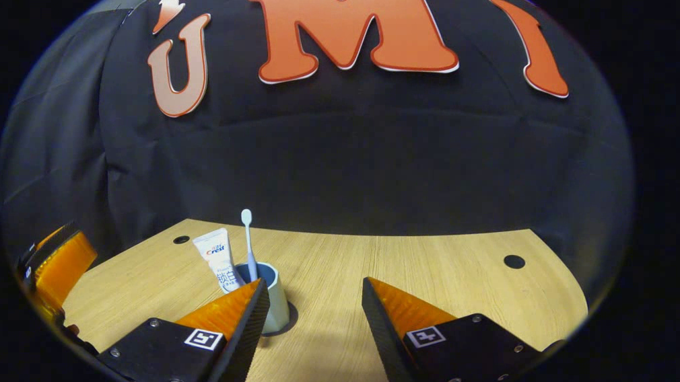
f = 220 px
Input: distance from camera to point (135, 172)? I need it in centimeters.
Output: 47.7 cm.
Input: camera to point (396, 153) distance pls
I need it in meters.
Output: 0.387 m.
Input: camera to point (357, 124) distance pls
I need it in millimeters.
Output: 373 mm.
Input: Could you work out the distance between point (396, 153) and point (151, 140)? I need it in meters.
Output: 0.680 m.
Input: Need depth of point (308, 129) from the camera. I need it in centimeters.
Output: 39.3 cm.
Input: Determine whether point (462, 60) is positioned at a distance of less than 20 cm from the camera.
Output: Nope.
